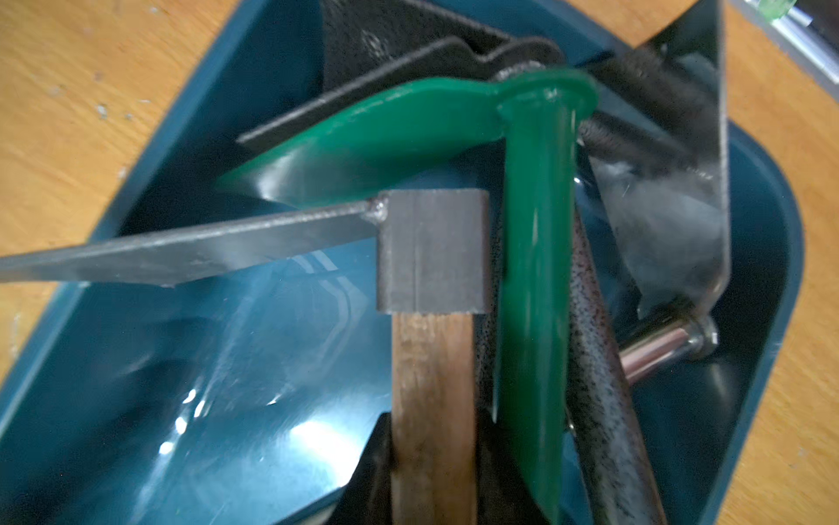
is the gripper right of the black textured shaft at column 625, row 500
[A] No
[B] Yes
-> A
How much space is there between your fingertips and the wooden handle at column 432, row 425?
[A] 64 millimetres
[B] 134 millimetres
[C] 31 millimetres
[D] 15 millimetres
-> C
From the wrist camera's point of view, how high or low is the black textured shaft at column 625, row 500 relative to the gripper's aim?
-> Down by 11 millimetres
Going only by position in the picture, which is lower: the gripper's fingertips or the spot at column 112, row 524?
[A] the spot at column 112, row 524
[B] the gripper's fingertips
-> A
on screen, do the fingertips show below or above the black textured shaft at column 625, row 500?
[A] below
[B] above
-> B
